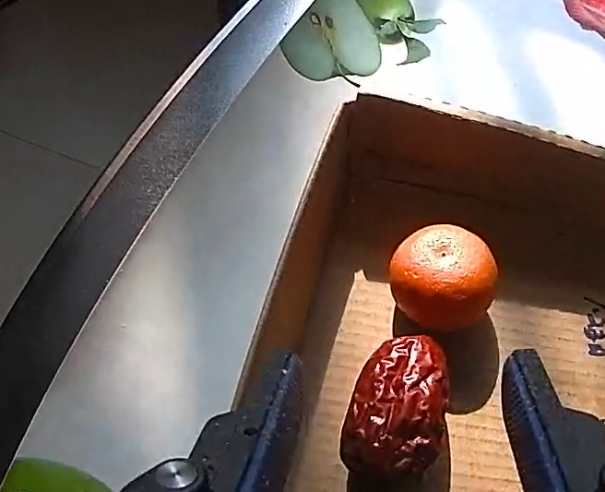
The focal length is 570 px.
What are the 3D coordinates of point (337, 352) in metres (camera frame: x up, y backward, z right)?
(-0.033, -0.175, 0.010)

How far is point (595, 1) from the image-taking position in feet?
0.930

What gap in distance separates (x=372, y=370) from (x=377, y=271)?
0.150 feet

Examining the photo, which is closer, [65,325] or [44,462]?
[44,462]

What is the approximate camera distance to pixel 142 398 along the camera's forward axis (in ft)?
0.522

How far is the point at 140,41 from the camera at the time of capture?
54.02 inches

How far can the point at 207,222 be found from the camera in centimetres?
18.2

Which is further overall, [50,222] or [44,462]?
[50,222]

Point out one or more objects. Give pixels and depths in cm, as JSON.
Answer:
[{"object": "shallow cardboard tray", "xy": [553, 150], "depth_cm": 17.5}, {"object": "orange tangerine", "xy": [440, 274], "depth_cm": 16.1}, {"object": "wrinkled red date", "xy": [397, 407], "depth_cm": 14.2}]

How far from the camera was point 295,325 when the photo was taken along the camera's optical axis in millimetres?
167

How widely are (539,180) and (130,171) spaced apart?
15.3 centimetres

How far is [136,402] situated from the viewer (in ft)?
0.517

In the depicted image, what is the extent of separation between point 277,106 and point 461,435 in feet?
0.430

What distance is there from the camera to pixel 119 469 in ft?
0.493

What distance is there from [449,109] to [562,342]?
0.087 meters

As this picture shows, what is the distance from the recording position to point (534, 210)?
0.641 ft

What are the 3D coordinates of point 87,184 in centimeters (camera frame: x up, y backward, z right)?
(12.4, -114.3, -46.2)

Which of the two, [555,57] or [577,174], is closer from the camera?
[577,174]
